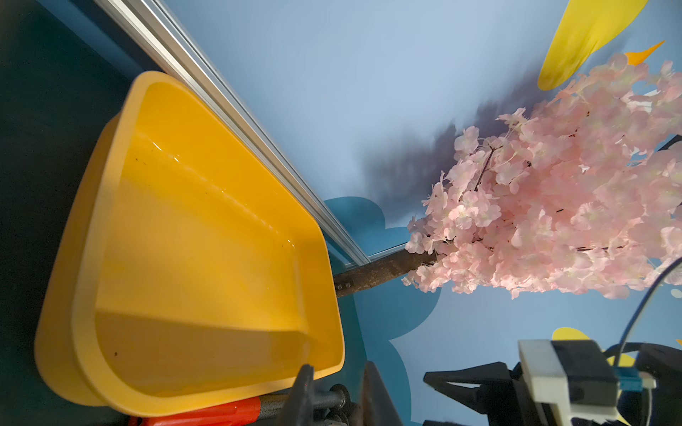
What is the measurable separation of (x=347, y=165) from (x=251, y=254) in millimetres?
228

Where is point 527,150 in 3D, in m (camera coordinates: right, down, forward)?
(0.290, -0.115, 0.361)

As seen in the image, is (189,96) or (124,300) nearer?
(124,300)

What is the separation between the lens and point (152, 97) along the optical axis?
19.5 centimetres

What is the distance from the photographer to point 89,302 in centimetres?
10.7

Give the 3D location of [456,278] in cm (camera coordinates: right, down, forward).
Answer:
(23.2, 8.5, 45.9)

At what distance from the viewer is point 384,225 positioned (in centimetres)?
68.1

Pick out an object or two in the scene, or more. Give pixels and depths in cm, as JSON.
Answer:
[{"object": "storage box", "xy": [206, 240], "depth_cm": 27.1}]

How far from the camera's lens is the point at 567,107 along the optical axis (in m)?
0.34

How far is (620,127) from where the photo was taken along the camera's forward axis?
0.29 metres

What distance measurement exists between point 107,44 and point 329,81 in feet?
0.72

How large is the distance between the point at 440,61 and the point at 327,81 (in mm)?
155

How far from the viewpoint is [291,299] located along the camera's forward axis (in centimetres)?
39.7

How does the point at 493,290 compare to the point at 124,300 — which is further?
the point at 493,290

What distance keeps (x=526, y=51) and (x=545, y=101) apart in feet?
0.36

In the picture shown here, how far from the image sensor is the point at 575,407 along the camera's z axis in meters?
0.16

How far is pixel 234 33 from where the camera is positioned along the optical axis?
0.800 feet

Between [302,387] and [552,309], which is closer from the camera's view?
[302,387]
